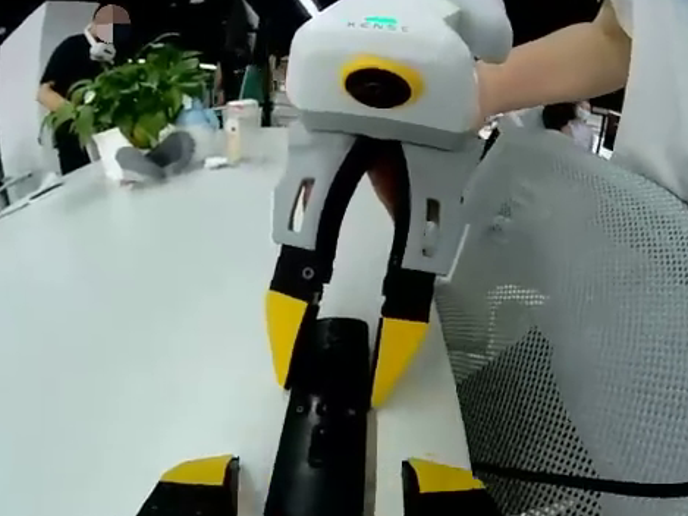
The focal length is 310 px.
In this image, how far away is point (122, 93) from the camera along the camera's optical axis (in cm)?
42.2

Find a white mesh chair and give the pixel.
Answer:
[616, 370]

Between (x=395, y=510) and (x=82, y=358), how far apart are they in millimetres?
213

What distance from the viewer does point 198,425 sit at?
127 mm

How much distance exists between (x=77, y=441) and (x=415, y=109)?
22.5 cm

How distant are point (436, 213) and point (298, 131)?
0.252 feet

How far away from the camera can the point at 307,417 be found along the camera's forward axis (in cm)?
13.1

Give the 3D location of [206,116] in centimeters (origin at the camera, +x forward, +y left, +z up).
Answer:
(61.3, 30.6, 33.9)

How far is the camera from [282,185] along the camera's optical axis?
150mm

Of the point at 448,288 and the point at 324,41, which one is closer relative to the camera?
the point at 324,41

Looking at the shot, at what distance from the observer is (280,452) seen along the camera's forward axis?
117mm

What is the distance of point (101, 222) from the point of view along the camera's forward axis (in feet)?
1.154

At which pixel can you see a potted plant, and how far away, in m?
(132, 98), 0.443 m

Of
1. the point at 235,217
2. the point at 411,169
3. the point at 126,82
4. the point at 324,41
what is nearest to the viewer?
the point at 324,41

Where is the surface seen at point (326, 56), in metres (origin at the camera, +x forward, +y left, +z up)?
(0.086, 0.004, 0.067)

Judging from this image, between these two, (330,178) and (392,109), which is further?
(330,178)

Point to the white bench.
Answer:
[59, 412]

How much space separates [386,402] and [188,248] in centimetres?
24.3

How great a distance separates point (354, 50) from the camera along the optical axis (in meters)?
0.082

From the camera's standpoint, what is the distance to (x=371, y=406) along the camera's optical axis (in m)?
0.147

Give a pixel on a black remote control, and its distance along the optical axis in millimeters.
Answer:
[316,471], 106 millimeters
